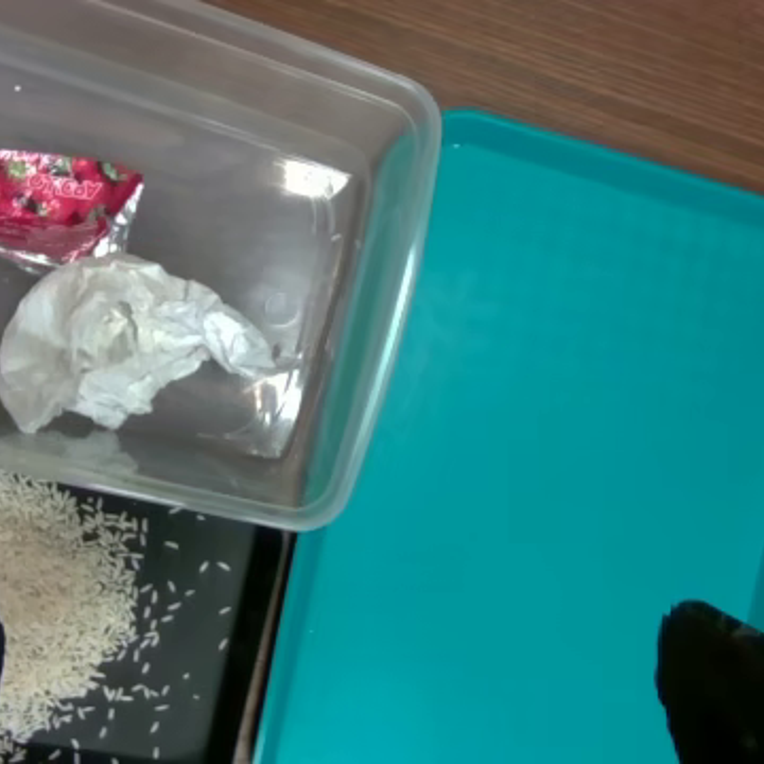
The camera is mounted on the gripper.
**does the red snack wrapper at (41, 209) fall within 60 cm of gripper tips
(yes/no)**
Yes

**From the tips of the fingers, how far is it to the white napkin at (115, 330)?**
I'd put it at 25.7 cm.

